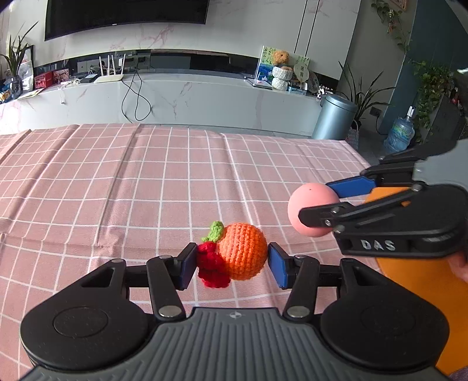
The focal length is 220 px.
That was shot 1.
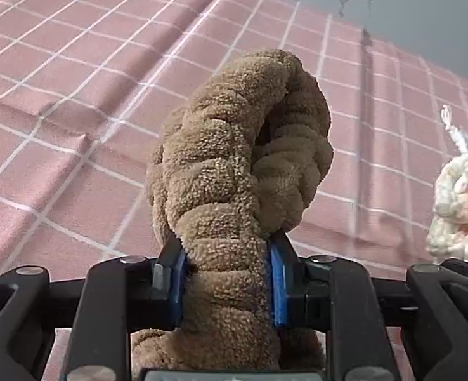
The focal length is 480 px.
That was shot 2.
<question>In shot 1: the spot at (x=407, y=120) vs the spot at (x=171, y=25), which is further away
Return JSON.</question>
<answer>{"result": "spot at (x=407, y=120)"}</answer>
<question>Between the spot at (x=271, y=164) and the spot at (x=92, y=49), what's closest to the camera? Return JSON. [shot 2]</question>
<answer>{"result": "spot at (x=271, y=164)"}</answer>
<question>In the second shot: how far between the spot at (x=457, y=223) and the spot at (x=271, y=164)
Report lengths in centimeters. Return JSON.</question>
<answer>{"result_cm": 7.9}</answer>
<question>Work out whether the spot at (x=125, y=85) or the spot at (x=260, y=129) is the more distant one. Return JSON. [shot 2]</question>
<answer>{"result": "spot at (x=125, y=85)"}</answer>
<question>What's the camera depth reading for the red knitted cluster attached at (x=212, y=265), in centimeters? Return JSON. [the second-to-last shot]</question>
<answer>{"result_cm": 12.0}</answer>
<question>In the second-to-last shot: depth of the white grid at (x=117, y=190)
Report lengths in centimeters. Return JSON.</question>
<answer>{"result_cm": 27.3}</answer>
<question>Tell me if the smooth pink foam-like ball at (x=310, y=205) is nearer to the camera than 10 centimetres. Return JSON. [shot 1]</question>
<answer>{"result": false}</answer>
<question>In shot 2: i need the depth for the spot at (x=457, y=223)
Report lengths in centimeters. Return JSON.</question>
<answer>{"result_cm": 16.8}</answer>
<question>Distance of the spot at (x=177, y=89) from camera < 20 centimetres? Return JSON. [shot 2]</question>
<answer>{"result": false}</answer>
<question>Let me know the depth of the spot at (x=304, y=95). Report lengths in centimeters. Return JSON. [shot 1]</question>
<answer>{"result_cm": 137.6}</answer>
